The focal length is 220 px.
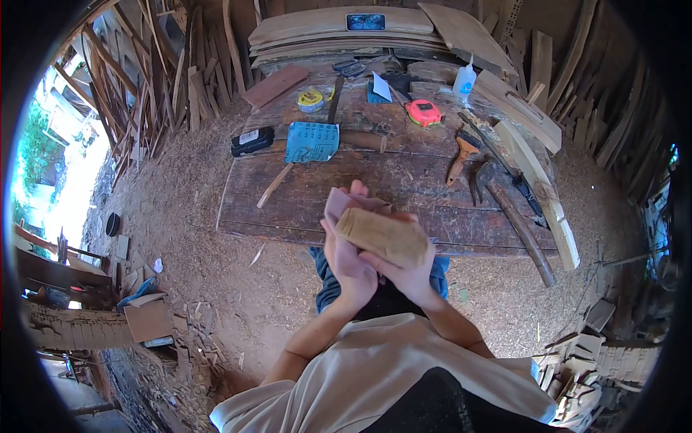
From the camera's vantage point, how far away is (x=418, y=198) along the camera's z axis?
394 millimetres

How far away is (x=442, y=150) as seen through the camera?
1.386 ft

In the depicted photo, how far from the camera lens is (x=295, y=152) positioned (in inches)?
16.80

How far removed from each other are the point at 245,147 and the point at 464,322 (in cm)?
56.8

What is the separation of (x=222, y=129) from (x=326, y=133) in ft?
5.32

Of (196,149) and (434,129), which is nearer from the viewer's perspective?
(434,129)

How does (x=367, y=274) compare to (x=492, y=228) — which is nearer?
(x=367, y=274)

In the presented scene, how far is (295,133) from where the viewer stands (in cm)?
41.6

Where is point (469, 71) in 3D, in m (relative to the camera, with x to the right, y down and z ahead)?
(0.297, -0.365, 0.392)

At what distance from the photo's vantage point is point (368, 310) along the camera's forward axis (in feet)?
1.47

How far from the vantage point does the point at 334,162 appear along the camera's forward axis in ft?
1.39

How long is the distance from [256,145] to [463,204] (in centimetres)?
44.5

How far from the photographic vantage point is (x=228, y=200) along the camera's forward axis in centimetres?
41.2

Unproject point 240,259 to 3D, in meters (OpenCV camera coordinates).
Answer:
(-0.689, 0.248, 1.258)

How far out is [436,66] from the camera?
0.52m

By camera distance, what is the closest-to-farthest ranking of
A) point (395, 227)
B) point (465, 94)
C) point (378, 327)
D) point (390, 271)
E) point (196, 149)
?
point (395, 227)
point (390, 271)
point (378, 327)
point (465, 94)
point (196, 149)

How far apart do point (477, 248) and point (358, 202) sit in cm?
25.3

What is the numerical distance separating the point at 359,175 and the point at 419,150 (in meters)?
0.14

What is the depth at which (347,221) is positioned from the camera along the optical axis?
0.830 feet

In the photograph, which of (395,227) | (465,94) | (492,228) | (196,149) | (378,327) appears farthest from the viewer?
(196,149)

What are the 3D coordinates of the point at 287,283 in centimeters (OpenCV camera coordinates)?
(-36.1, 36.9, 122.0)

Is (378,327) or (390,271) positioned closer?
(390,271)

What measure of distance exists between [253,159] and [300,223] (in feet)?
0.61
